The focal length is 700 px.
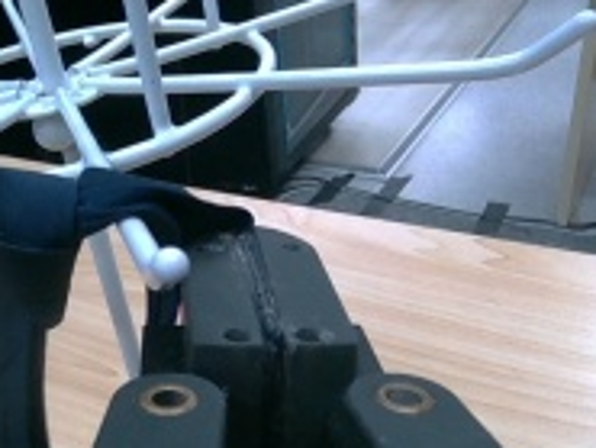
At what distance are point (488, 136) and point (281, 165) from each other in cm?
57.1

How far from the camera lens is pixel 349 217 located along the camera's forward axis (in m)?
0.479

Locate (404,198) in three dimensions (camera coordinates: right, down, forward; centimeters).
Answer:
(24.0, -5.9, 170.8)

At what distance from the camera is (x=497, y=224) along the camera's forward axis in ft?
5.212

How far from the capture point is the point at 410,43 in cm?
259.7

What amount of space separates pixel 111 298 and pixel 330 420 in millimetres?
118

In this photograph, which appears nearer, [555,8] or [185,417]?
[185,417]

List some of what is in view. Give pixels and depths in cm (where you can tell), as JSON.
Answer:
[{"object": "lower-tier hook", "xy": [162, 256]}, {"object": "strap", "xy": [20, 256], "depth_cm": 9.6}]

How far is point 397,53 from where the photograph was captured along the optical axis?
99.55 inches

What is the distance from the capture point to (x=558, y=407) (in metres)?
0.330

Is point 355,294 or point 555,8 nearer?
point 355,294

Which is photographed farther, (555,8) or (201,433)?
(555,8)

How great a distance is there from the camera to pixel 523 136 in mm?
1905

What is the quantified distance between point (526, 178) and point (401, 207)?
0.304 metres

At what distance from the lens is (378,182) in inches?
70.30

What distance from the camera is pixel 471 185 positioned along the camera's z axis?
173.5 cm

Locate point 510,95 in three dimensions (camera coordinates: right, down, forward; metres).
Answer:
(0.596, -0.367, 2.142)

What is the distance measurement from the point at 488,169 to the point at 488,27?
1.032 m
